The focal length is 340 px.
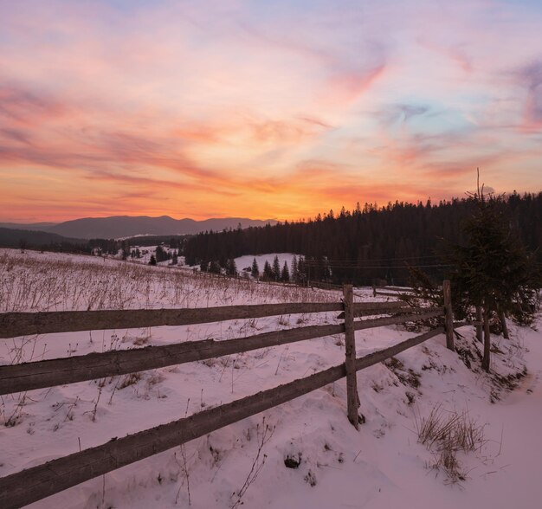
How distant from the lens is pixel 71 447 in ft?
11.1

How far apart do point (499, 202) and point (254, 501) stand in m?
9.10

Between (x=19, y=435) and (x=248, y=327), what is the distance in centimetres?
490

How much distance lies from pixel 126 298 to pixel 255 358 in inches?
179

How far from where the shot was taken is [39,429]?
11.7 ft

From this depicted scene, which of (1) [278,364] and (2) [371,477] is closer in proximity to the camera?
(2) [371,477]

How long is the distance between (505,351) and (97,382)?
41.8 ft

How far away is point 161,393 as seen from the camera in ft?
15.2

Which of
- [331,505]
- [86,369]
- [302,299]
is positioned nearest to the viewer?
[86,369]

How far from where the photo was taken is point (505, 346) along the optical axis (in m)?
12.1

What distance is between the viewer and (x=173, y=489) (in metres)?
3.21

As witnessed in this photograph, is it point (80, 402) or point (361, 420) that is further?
point (361, 420)

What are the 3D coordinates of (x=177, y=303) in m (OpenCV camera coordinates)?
(-2.63, 1.37, 9.52)

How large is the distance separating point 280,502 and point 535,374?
33.3 ft

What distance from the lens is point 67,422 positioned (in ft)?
12.3

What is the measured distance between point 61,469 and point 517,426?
7394 millimetres

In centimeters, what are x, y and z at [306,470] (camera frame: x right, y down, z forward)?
(41, 252, 397)

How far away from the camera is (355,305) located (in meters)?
5.59

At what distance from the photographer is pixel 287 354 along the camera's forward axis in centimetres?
671

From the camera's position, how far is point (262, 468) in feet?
12.3

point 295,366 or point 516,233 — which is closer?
point 295,366

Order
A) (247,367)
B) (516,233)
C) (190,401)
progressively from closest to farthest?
(190,401) → (247,367) → (516,233)

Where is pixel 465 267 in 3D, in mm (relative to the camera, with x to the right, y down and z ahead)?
(4937, 341, 8648)
